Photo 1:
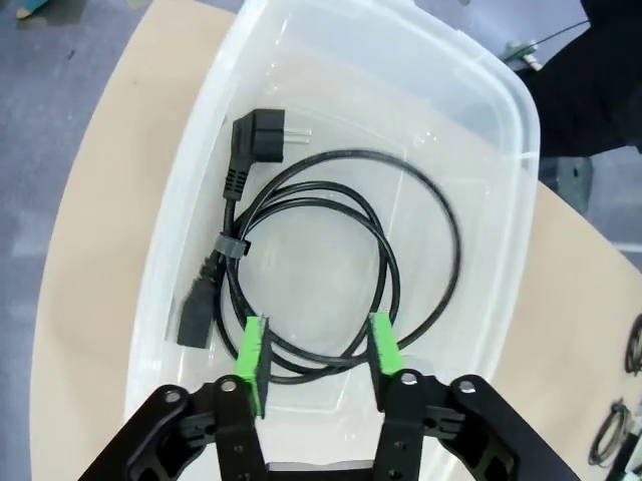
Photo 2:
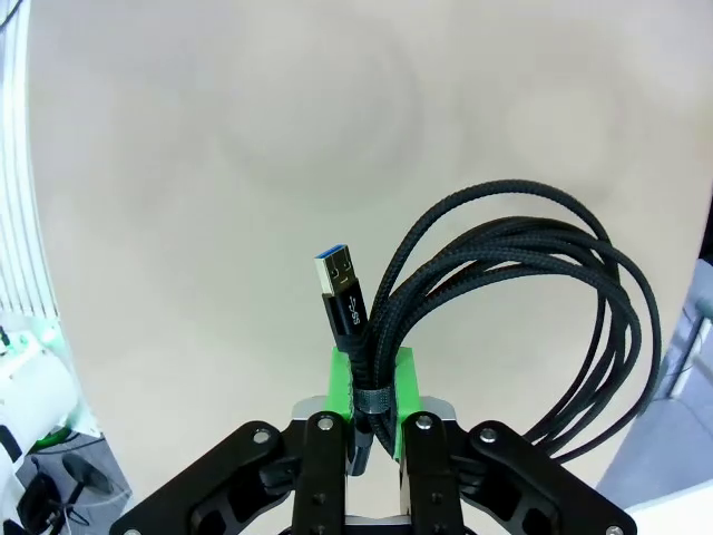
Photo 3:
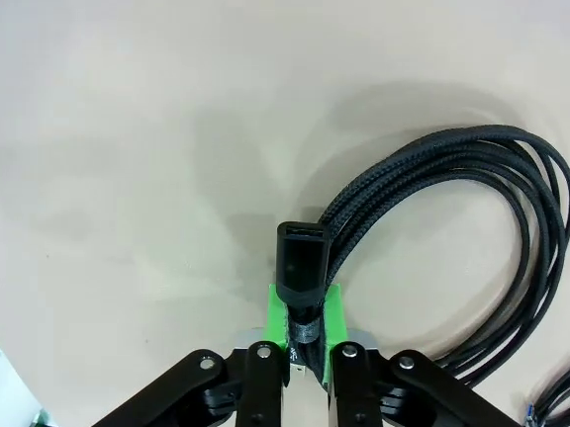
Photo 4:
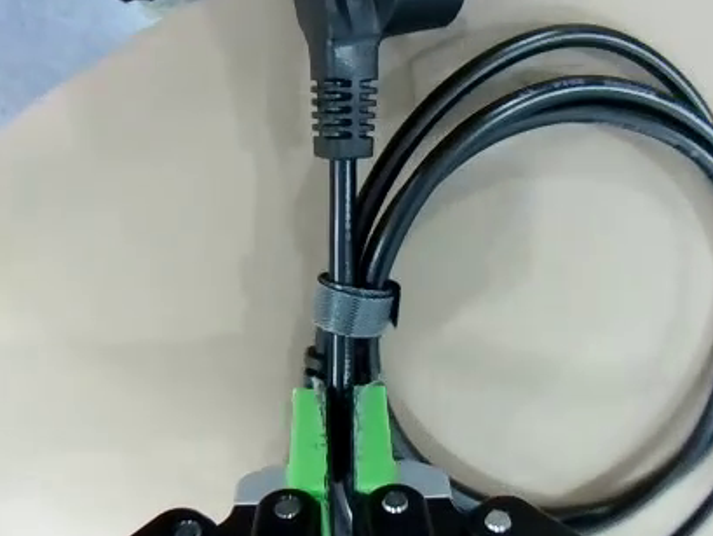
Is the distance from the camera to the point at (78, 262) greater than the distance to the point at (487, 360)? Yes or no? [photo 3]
no

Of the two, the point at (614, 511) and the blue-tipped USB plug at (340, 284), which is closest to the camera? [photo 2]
the point at (614, 511)

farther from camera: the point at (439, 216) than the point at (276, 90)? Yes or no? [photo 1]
yes

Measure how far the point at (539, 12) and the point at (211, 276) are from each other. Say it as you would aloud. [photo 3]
nineteen centimetres

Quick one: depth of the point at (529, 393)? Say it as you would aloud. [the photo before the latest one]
twenty-two centimetres

